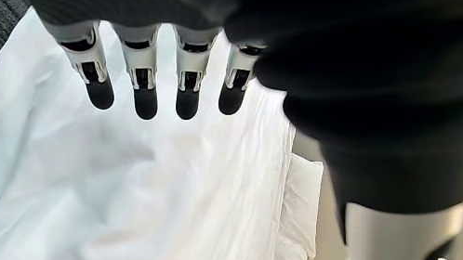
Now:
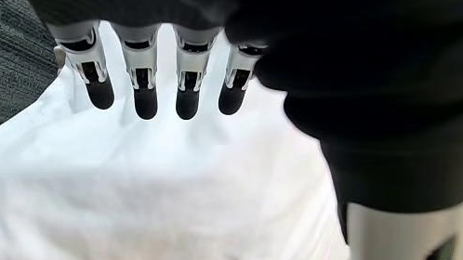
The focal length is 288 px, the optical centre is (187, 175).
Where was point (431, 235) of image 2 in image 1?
on the gripper
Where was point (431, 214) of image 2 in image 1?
on the gripper
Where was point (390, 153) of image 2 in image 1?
on the gripper
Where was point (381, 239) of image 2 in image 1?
on the gripper
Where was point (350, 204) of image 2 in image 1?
on the gripper
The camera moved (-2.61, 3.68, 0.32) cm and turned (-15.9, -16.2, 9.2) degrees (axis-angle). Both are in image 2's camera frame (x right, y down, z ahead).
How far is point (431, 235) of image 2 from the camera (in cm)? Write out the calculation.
Match in image 1: it moves with the camera, so can't triangulate
Depth by eye ≈ 7.6 cm
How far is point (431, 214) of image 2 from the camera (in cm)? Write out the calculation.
Match in image 1: it moves with the camera, so can't triangulate
Depth by eye ≈ 7.2 cm
